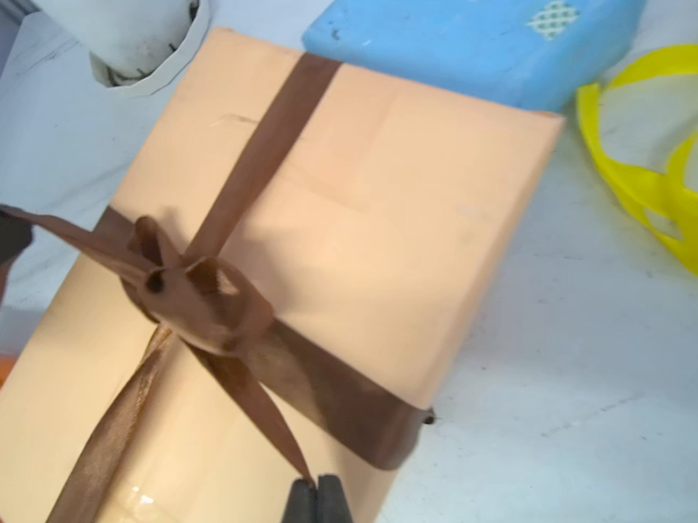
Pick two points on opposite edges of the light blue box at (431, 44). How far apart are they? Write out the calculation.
Actual size: about 19.2 cm
Edge pixels: (304, 44), (630, 44)
Size in pixels = 630 - 304 = 326 px
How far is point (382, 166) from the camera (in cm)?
13.3
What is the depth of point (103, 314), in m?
0.159
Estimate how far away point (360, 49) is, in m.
0.217
